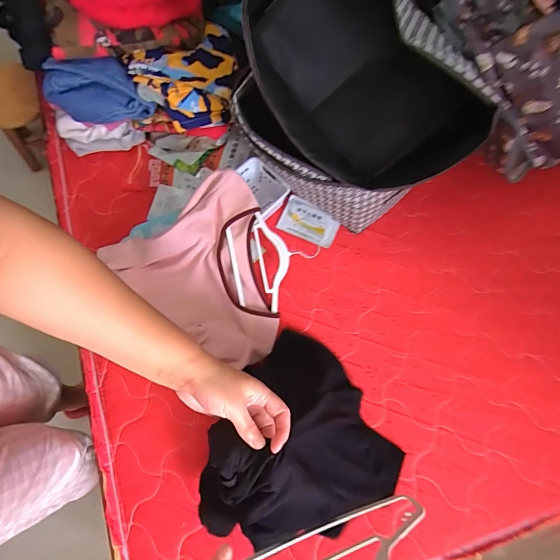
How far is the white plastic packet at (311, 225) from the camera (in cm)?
90.6
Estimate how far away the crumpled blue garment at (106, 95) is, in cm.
85.9
